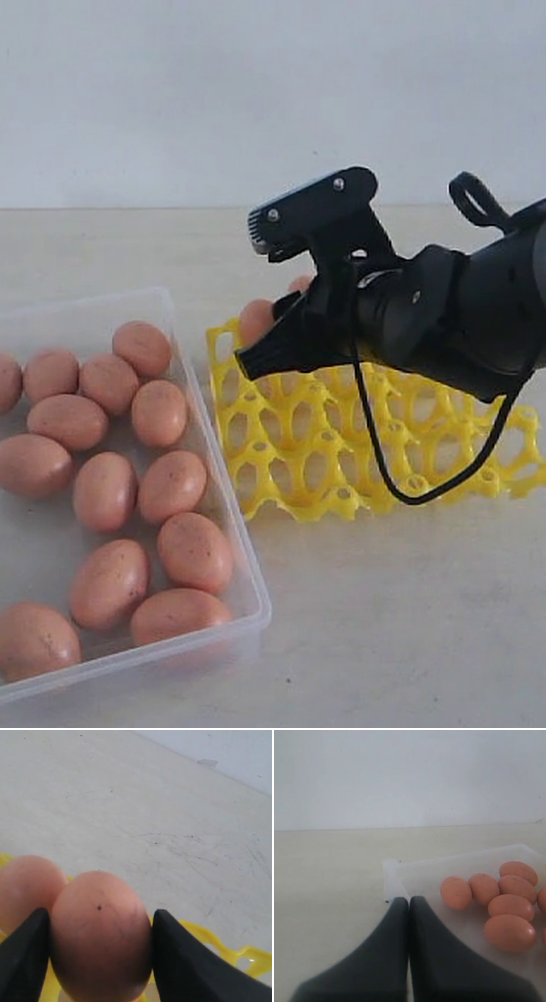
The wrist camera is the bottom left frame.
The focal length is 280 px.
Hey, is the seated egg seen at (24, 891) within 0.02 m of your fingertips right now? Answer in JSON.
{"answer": false}
